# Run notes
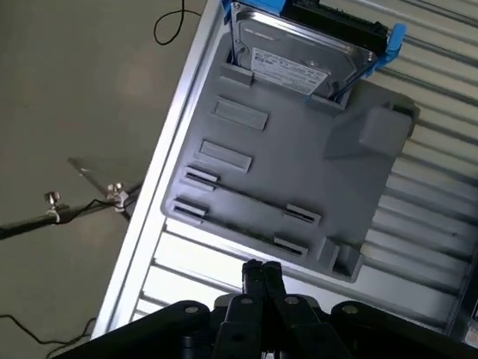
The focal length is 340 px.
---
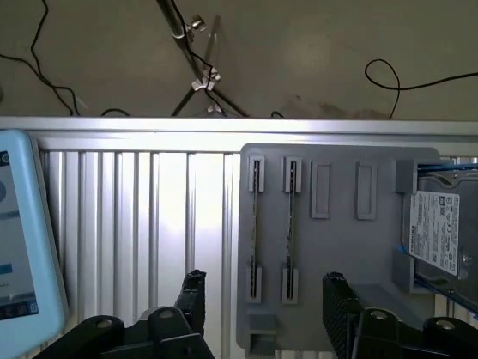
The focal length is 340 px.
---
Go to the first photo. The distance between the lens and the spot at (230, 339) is 3.3 in.
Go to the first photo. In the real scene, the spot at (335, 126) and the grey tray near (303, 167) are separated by 2.1 in, point to point.
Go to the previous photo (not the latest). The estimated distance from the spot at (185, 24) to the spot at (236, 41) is 42.1 in.
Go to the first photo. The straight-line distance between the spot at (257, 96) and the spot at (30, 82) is 48.0 in.
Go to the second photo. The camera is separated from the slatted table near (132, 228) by 14.3 in.
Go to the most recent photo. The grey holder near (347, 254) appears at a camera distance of 13.8 in.
